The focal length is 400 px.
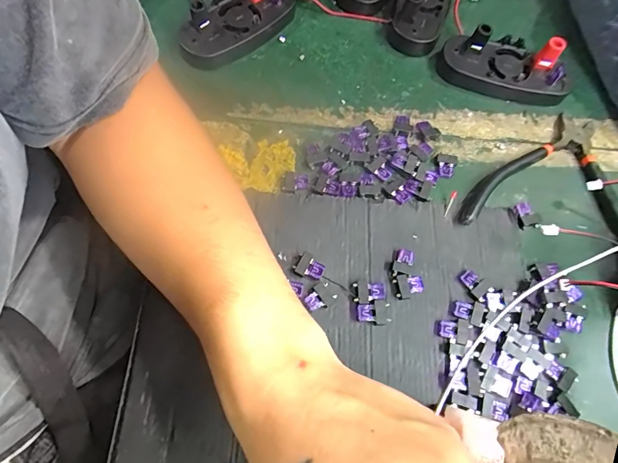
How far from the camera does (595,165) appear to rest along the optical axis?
12.58 inches

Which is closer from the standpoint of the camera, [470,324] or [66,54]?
[66,54]

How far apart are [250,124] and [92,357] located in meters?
0.228

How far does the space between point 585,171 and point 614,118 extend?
7.0 cm

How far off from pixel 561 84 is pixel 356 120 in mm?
178

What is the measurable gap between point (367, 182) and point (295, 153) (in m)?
0.061

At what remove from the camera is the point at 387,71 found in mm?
354

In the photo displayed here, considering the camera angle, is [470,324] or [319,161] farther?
[319,161]

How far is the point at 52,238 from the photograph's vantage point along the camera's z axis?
12.80 inches

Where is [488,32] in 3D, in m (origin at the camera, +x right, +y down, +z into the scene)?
(0.149, -0.165, 0.336)

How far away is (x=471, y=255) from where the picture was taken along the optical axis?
288 mm

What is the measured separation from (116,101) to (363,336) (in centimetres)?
20.8

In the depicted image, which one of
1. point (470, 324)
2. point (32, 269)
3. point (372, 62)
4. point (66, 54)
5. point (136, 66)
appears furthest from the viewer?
point (372, 62)

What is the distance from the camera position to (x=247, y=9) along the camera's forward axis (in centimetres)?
35.8

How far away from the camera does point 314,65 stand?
0.356m

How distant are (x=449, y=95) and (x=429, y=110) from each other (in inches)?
0.95

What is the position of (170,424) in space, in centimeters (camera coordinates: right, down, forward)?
(-8.1, 11.4, 23.7)

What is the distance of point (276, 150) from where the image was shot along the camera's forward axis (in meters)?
0.316

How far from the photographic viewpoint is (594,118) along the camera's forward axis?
0.353 m

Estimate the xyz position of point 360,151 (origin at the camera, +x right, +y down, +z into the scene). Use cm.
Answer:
(4.0, -6.2, 31.6)

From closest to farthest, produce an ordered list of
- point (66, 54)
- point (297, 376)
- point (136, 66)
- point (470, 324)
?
point (297, 376), point (66, 54), point (136, 66), point (470, 324)

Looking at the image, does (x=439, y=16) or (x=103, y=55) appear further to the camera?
(x=439, y=16)

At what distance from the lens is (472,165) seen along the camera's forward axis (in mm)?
327
